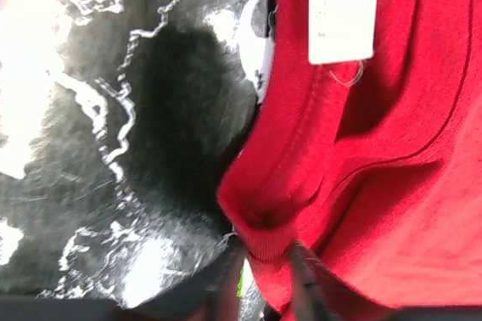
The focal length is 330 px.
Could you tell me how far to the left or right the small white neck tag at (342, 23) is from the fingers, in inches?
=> Right: 0.9 in.
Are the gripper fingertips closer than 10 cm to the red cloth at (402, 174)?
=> Yep.
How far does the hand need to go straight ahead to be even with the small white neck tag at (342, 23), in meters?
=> 0.016 m.
